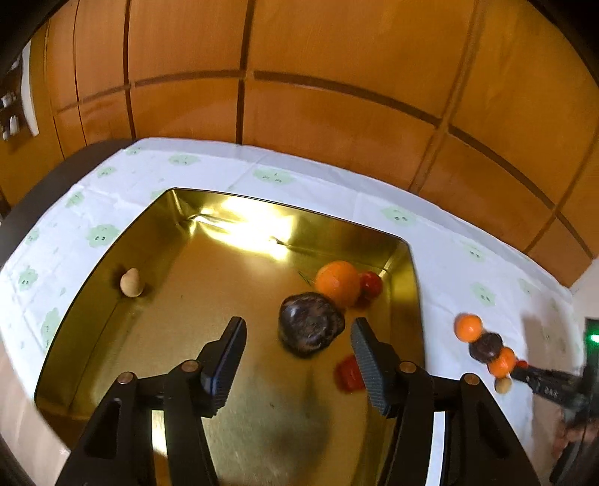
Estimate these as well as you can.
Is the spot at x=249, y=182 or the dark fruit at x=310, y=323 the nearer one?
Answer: the dark fruit at x=310, y=323
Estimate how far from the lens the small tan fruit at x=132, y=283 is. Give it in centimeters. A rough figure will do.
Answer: 18 centimetres
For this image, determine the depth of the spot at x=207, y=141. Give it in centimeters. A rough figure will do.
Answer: 44 centimetres
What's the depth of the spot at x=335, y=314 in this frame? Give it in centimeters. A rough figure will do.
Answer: 17 centimetres
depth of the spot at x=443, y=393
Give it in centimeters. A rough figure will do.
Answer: 6 centimetres
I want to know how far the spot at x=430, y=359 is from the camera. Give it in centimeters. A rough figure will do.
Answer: 19 centimetres
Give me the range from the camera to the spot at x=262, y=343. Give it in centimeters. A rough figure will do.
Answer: 19 centimetres
